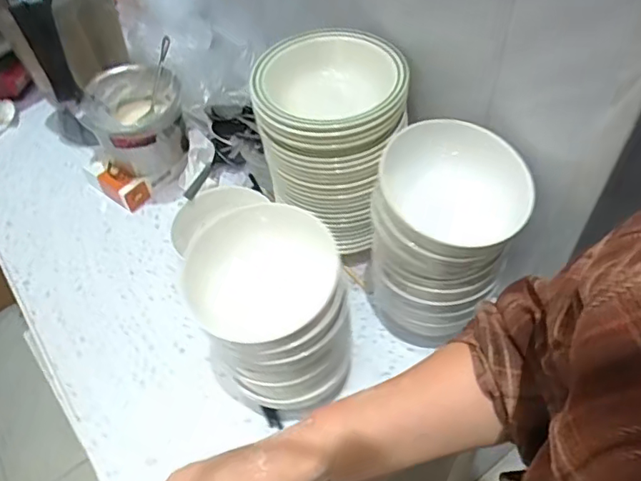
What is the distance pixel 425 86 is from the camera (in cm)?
66.4

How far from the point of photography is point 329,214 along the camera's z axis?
1.988 ft

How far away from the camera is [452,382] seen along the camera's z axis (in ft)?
1.15

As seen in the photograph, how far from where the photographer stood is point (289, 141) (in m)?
0.53

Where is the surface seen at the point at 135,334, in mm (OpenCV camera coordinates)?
(-214, 108, 644)

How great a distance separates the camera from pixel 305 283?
1.512ft

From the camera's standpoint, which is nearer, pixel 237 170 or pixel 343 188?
pixel 343 188

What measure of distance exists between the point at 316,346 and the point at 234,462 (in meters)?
0.16

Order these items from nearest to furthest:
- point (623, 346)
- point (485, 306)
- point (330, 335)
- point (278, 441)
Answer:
1. point (623, 346)
2. point (278, 441)
3. point (485, 306)
4. point (330, 335)

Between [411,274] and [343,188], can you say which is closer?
[411,274]

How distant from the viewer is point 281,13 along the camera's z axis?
0.74 meters

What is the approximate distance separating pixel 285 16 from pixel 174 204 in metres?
0.29

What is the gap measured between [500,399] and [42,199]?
684mm

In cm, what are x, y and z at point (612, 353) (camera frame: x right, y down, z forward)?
(10.6, 4.1, 20.2)

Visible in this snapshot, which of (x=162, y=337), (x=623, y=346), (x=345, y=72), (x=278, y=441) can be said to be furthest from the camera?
(x=162, y=337)

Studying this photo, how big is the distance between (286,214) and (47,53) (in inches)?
15.10

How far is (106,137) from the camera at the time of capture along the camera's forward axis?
69.6 centimetres

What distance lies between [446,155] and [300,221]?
0.15m

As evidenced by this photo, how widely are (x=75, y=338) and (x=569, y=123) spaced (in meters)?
0.56

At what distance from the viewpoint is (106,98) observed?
73.1 centimetres

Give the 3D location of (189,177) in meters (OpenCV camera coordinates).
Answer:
(-0.174, -0.083, 0.738)

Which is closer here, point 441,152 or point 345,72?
point 441,152

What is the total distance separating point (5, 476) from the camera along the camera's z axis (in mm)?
1428
